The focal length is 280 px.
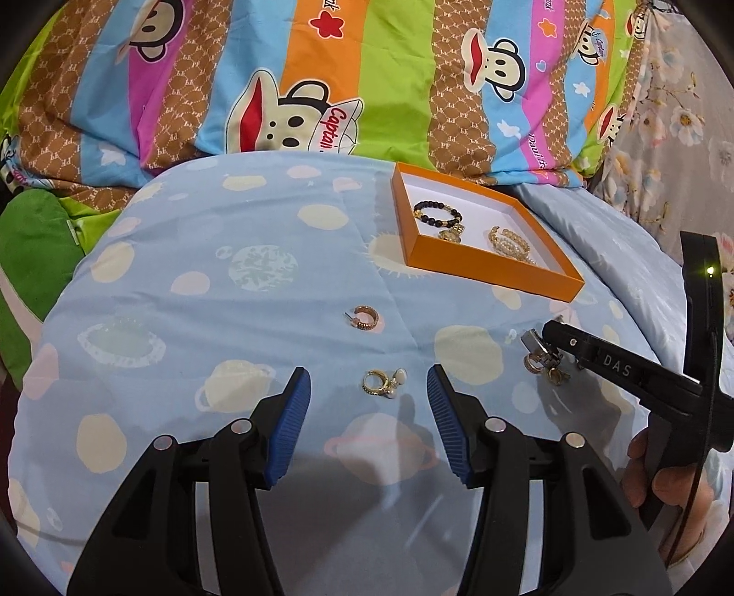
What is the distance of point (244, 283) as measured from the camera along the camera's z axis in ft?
0.588

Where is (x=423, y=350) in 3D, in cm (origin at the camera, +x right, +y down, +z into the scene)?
(3.6, 3.3, 17.5)

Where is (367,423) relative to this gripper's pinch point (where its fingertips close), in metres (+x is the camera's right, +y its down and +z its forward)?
(0.000, 0.028, 0.002)

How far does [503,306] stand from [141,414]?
0.885 ft

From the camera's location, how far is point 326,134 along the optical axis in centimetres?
39.9

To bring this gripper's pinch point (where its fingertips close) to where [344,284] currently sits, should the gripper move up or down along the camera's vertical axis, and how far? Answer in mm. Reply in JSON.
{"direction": "up", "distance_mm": 45}

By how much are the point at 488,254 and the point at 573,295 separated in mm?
134

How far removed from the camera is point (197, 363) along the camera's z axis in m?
0.131

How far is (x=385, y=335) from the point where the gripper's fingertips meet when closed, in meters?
0.049

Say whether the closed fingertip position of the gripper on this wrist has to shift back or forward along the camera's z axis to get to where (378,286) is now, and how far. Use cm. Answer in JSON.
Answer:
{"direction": "forward", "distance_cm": 7.7}

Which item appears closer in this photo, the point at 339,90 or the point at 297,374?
the point at 297,374

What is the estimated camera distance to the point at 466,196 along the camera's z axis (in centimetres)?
38.9

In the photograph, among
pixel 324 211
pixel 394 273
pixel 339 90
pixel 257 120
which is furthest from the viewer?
pixel 339 90

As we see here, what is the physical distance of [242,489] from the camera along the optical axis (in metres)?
0.050

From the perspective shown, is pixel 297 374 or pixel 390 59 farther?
pixel 390 59

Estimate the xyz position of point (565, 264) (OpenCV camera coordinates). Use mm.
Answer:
(237, -40, 276)

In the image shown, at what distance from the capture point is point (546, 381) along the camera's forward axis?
0.174m

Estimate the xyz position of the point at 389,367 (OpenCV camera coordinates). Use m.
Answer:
(0.013, 0.040, 0.160)

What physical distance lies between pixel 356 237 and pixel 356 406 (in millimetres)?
155

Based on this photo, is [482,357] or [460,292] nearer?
[482,357]

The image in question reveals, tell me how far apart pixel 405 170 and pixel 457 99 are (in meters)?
0.270

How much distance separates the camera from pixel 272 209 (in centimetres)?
25.1

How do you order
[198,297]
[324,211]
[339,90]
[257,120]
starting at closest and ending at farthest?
[198,297], [324,211], [257,120], [339,90]

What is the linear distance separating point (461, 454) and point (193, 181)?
356mm

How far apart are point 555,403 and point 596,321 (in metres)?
0.169

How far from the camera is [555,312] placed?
24.0cm

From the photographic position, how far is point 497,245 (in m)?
0.299
